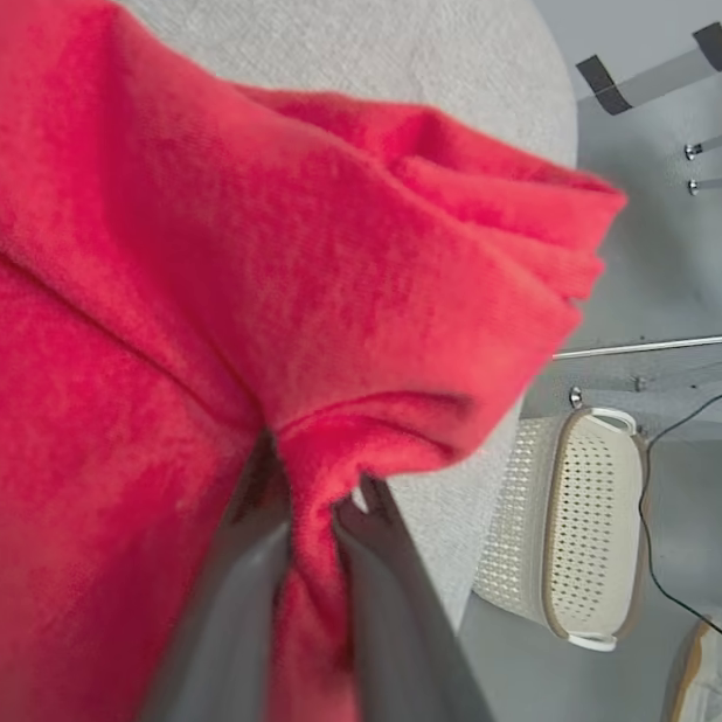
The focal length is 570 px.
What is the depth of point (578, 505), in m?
1.10
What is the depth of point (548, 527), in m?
1.02
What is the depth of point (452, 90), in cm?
26.5
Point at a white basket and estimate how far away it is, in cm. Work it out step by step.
Pixel: (557, 569)
Endpoints: (545, 624), (603, 409)
Apparent size = sqrt((603 - 545)^2 + (624 - 409)^2) = 223 px
Physical size: about 41.7 cm
Depth = focal length * physical size / apparent size = 570 * 41.7 / 223 = 106.6 cm
